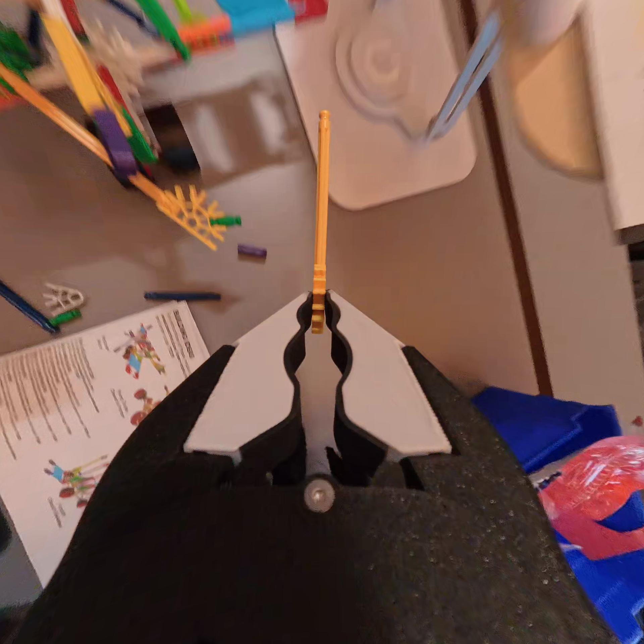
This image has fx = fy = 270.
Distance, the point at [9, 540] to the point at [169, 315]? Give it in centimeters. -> It's about 20.1 cm.
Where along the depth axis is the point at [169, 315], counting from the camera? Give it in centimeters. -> Close to 20.9 cm.
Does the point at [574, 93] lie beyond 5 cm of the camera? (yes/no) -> Yes.
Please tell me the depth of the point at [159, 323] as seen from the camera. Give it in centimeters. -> Approximately 20.7 cm.
